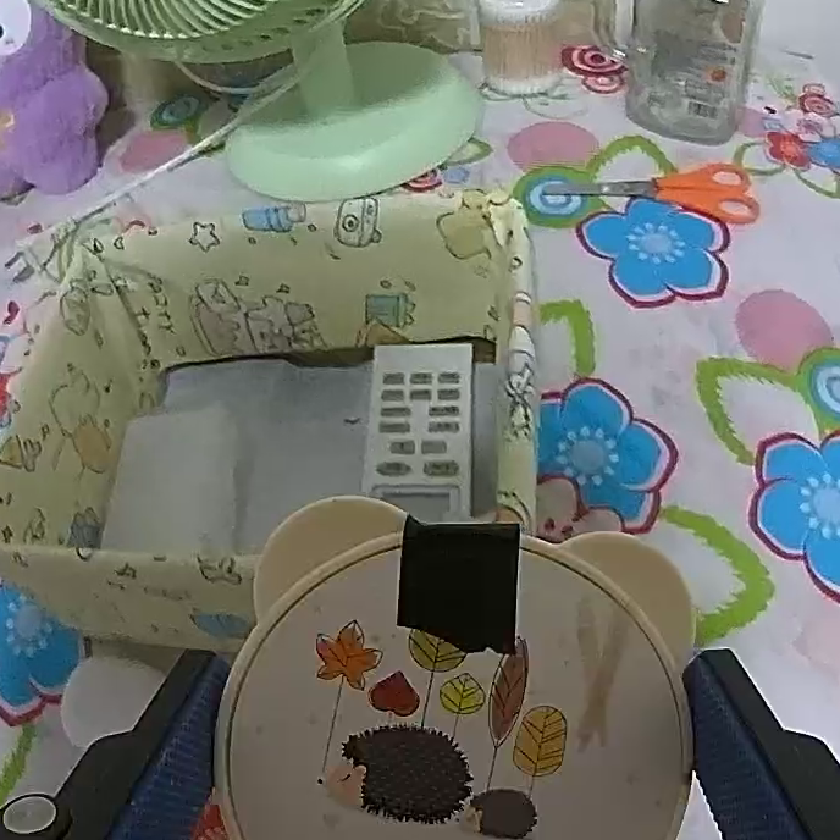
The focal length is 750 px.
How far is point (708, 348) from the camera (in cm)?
35.1
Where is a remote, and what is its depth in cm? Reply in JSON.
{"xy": [423, 412], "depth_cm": 31.1}
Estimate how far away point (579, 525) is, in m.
0.311
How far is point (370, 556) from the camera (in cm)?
11.0
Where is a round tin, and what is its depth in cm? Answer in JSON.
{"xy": [452, 771], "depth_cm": 10.4}
